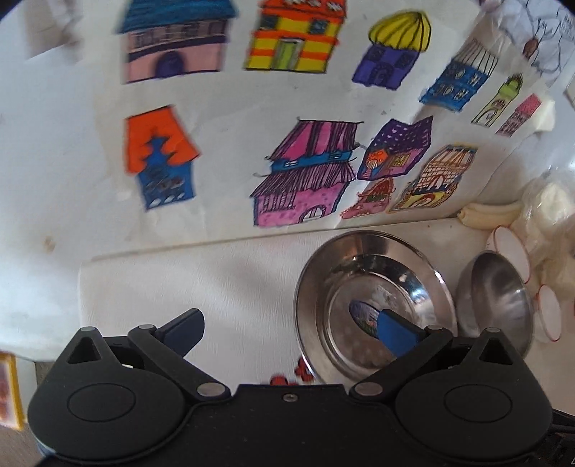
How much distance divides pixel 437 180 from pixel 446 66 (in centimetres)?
13.9

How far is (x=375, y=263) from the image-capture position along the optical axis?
0.798 feet

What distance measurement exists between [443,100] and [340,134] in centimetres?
8.1

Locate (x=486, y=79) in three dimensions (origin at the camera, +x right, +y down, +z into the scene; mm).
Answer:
(141, -121, 125)

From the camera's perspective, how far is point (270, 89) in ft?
0.387

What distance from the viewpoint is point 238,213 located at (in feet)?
0.674

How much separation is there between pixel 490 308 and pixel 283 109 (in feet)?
0.918

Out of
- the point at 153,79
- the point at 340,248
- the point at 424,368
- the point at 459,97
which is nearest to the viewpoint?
the point at 424,368

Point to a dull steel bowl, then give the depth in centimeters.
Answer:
[500, 295], 23.1 centimeters

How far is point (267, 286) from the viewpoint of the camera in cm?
21.9

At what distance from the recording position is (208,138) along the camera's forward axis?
5.33 inches

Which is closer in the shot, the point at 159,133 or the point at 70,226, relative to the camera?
the point at 159,133

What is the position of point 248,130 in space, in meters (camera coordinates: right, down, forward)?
(-0.023, -0.065, 0.138)

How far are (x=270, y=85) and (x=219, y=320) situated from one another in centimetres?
16.5

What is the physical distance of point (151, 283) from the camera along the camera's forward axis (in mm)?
196

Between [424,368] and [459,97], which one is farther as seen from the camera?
[459,97]

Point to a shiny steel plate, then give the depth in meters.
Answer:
(359, 287), 0.236 meters

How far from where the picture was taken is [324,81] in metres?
0.120

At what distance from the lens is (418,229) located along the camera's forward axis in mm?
285
